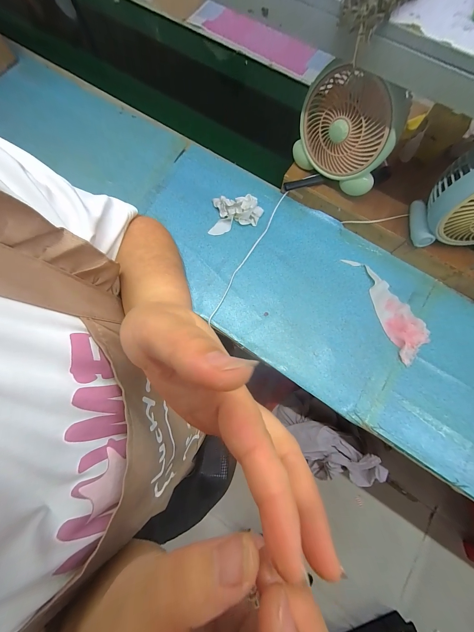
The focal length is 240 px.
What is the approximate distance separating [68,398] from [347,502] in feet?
4.830

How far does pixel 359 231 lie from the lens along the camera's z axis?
632 mm

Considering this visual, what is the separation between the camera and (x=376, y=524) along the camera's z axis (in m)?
1.102

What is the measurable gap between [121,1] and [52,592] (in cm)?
165.4

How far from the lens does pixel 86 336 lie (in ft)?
0.571

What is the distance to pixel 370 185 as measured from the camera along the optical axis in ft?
1.800

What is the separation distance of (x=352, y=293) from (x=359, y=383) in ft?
0.733

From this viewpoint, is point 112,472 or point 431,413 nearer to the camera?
point 112,472

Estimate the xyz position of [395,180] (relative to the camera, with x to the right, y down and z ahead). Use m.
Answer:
(0.419, -0.358, 0.626)

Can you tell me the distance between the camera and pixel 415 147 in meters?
0.591

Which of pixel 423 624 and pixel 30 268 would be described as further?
pixel 423 624

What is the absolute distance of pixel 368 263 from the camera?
0.622 meters

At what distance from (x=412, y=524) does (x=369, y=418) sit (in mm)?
1114

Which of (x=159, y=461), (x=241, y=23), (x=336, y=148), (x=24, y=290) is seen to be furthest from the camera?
(x=241, y=23)

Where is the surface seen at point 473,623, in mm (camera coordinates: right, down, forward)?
(1046, 1360, 1048)

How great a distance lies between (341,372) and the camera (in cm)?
56.5

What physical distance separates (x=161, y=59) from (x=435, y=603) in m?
2.700

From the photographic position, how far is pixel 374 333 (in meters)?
0.586

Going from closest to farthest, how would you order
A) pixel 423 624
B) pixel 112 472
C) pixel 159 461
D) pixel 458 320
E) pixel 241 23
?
pixel 112 472
pixel 159 461
pixel 458 320
pixel 241 23
pixel 423 624

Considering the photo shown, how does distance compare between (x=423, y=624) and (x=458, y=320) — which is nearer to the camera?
(x=458, y=320)

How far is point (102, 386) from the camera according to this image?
174 mm

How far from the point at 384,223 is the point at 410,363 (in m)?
0.344

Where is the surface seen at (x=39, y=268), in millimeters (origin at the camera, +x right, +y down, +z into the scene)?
(-129, -31, 154)
